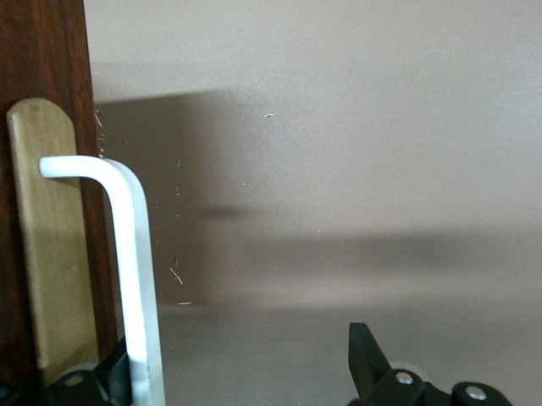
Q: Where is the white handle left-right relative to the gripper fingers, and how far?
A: left by 40 millimeters
